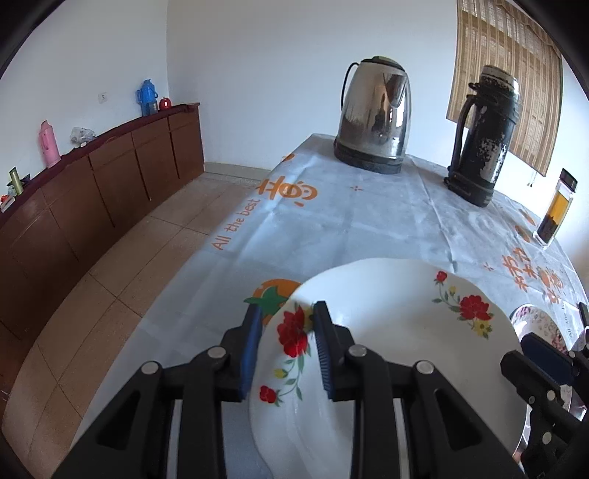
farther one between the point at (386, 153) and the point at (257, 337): The point at (386, 153).
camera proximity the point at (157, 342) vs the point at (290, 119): The point at (157, 342).
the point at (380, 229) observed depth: 27.0 centimeters.
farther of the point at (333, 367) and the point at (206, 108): The point at (206, 108).
